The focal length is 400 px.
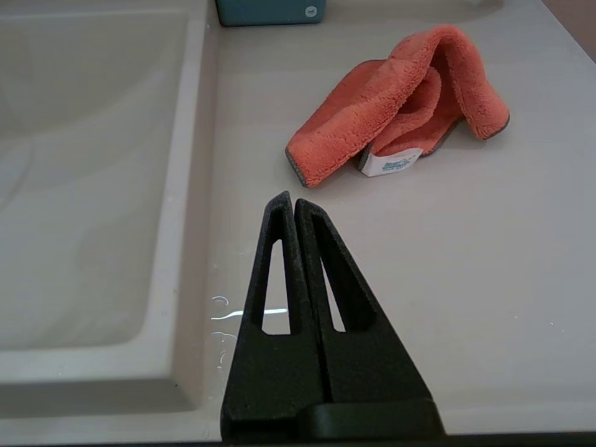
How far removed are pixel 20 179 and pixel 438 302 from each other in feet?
1.275

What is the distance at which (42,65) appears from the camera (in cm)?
39.7

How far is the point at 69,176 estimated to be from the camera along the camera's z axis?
0.367m

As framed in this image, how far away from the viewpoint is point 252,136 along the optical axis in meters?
0.362

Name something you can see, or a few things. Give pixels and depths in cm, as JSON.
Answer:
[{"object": "counter", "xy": [489, 260], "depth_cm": 29.0}, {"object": "towel", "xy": [397, 105], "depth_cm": 28.6}]

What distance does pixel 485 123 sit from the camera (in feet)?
1.087

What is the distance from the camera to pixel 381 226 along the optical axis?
1.000 feet

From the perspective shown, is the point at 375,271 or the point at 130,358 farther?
the point at 375,271

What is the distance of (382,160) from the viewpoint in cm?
31.6

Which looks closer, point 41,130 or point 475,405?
point 475,405

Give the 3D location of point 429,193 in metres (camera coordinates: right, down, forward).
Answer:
(0.103, -0.024, 0.325)

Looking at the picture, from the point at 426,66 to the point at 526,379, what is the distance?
0.211 metres

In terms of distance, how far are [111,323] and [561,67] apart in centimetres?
48.0

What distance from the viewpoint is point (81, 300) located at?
28.3cm

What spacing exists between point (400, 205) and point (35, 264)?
0.294 metres

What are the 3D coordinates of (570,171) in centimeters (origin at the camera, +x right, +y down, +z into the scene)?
(22.1, -4.3, 34.0)

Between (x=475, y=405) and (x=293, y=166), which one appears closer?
(x=475, y=405)

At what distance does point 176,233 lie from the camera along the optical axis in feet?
0.696
